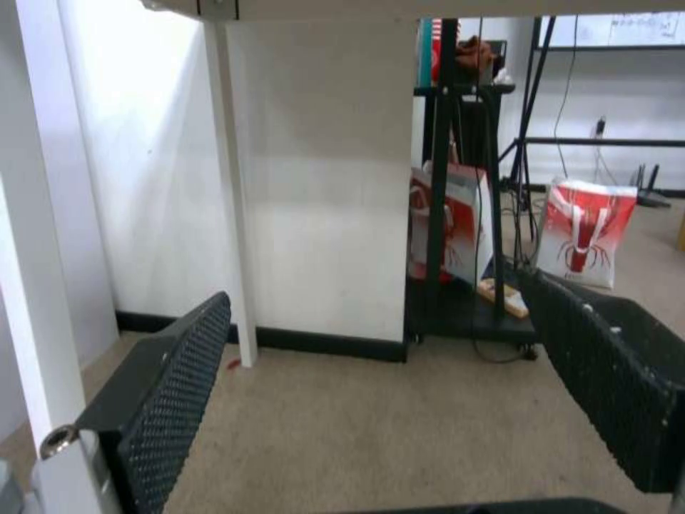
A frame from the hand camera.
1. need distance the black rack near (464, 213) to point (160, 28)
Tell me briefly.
Straight line: 88.9cm.
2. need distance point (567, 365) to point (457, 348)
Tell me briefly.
Straight line: 101.9cm.
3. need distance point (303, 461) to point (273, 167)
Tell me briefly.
Straight line: 53.2cm.
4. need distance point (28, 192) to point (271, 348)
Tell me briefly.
Straight line: 72.7cm.
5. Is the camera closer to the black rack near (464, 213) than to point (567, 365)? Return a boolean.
False
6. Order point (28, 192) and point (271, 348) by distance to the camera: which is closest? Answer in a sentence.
It looks like point (28, 192) is nearer.
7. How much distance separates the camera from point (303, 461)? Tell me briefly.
Estimated at 72.8cm.
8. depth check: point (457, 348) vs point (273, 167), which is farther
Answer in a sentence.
Point (457, 348) lies farther out.
